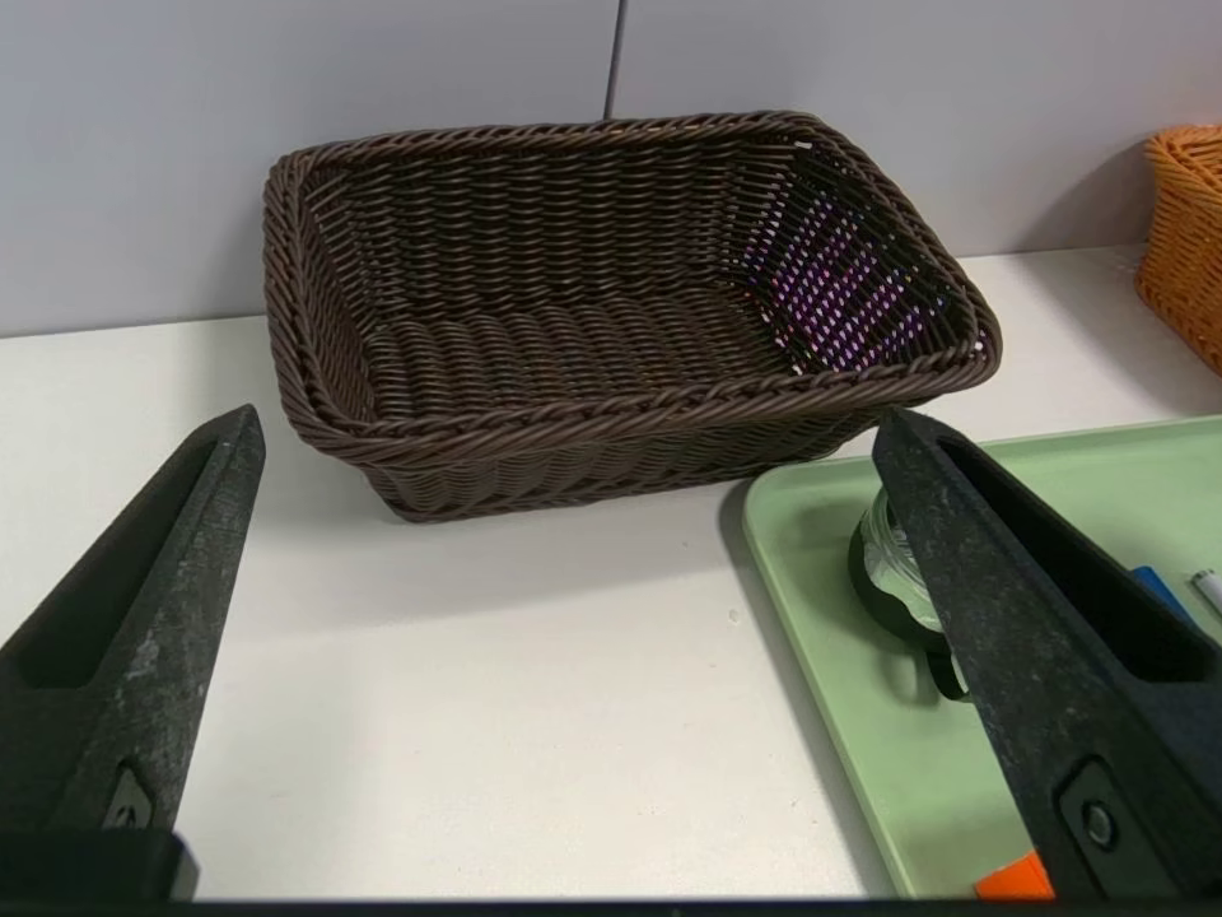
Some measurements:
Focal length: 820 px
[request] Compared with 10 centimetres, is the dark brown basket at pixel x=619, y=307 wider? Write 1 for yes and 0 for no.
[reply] 1
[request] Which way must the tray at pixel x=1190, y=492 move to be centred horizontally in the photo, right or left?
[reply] Left.
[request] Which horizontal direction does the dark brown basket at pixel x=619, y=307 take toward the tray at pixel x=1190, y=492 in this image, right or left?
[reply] Right.
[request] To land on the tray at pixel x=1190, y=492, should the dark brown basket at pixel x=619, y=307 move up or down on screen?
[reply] Down.
